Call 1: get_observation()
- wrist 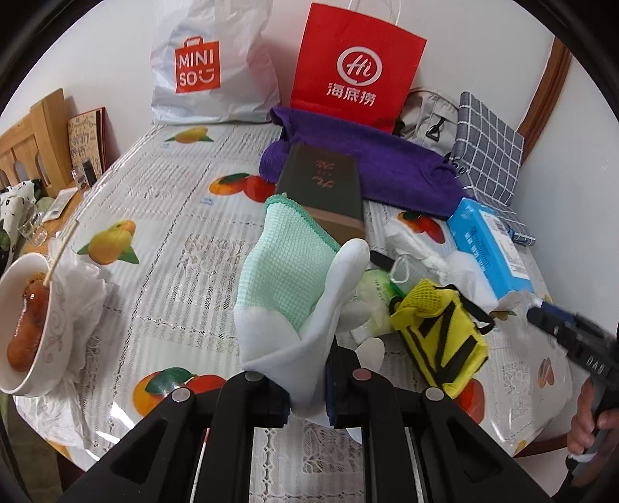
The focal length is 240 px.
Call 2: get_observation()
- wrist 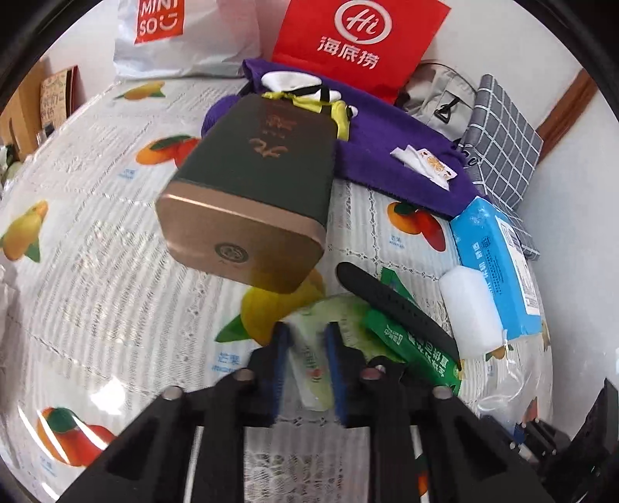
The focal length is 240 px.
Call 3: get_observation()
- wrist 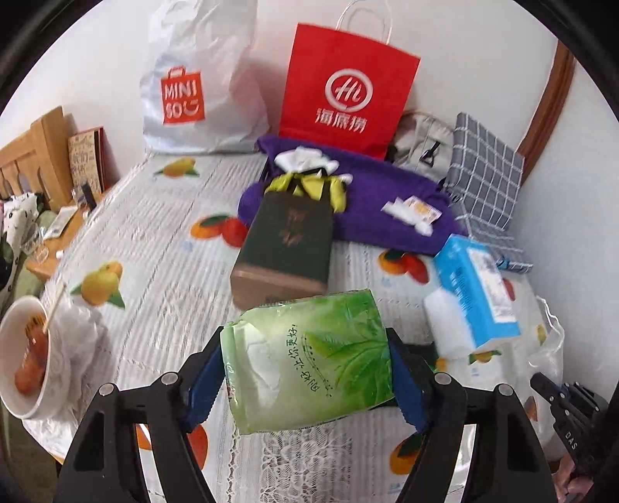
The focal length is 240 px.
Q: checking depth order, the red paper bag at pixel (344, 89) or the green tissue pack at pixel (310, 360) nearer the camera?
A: The green tissue pack.
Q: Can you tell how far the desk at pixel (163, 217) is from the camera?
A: 276 mm.
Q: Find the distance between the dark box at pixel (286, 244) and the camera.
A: 204 mm.
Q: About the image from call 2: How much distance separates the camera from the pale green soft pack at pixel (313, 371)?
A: 107 mm.
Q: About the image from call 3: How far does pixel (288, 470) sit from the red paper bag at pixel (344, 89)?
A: 528 mm.
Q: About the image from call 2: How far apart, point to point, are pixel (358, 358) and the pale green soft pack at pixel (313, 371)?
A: 27 mm.
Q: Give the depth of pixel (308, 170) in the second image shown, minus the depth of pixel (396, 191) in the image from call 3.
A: -307 mm.
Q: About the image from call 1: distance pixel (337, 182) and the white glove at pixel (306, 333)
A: 158 mm.
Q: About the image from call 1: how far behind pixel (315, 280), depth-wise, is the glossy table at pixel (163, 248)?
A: 98 mm.
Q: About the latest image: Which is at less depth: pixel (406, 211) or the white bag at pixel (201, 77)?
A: The white bag at pixel (201, 77).
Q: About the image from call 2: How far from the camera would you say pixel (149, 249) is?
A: 129 mm.
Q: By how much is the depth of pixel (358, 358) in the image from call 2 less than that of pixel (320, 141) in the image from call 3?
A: 331 mm.
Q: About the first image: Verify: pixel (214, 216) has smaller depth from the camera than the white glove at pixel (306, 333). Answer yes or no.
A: No.
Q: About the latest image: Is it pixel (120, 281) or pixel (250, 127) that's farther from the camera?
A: Pixel (250, 127).
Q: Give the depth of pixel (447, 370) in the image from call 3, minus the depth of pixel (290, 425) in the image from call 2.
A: 111 mm.
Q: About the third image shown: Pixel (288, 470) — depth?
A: 143 mm.
